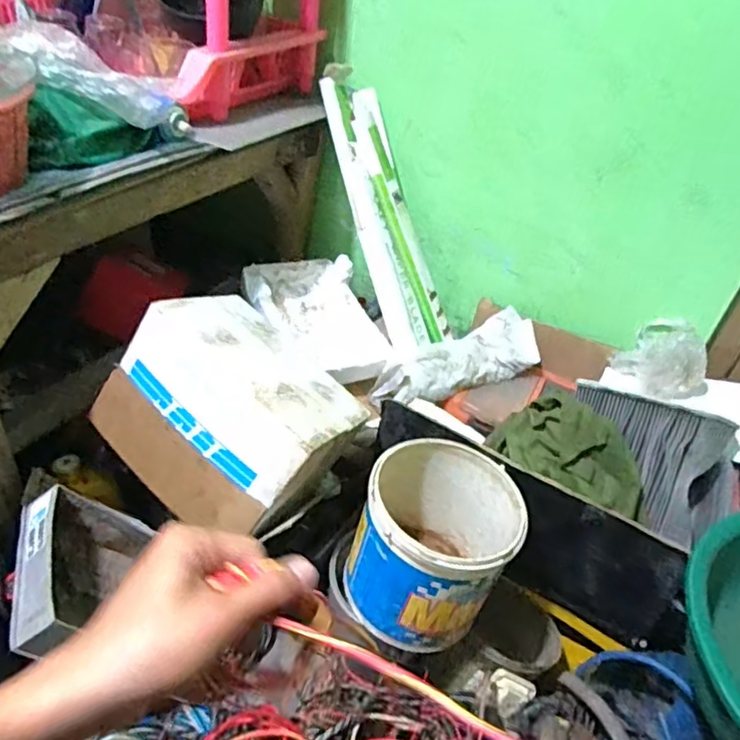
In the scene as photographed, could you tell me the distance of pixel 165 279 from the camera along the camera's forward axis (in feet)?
3.625

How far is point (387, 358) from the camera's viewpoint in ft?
3.288

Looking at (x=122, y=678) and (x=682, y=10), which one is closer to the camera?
(x=122, y=678)

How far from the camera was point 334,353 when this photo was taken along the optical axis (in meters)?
0.974

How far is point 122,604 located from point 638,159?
888mm

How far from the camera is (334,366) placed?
3.103ft

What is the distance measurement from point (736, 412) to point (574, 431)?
276 millimetres

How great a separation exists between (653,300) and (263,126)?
0.651 meters

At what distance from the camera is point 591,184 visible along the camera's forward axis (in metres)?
0.930

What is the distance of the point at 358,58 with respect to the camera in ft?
3.202

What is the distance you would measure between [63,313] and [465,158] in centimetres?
69.6

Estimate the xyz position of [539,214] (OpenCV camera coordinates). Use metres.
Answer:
(0.267, -0.247, 0.981)

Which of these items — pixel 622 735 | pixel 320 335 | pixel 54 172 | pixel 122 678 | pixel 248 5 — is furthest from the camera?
pixel 320 335

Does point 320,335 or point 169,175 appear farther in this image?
point 320,335

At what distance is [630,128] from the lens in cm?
87.7

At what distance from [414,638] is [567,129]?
29.07 inches

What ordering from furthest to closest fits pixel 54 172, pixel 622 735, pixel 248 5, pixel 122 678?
pixel 248 5, pixel 622 735, pixel 54 172, pixel 122 678

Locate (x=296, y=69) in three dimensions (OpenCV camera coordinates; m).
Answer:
(-0.118, -0.475, 0.960)

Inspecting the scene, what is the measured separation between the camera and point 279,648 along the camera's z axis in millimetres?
884

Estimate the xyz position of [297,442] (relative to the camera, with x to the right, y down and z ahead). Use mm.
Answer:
(-81, 81, 671)

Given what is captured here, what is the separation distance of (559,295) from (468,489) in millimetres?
405

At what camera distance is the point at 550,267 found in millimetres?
1013
